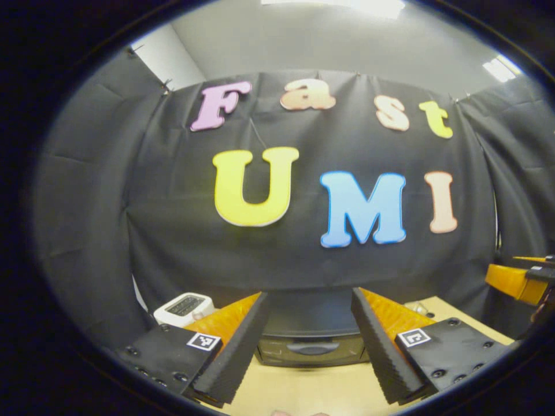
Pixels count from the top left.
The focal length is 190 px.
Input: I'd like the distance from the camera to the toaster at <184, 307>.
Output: 0.473 meters, roughly.
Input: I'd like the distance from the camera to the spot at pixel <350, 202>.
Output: 0.655 meters, roughly.
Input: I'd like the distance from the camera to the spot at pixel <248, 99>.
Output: 0.694 meters, roughly.
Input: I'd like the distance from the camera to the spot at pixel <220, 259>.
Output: 0.733 meters, roughly.
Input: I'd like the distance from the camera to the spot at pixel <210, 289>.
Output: 0.747 meters, roughly.
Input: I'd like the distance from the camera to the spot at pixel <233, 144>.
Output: 0.711 meters, roughly.
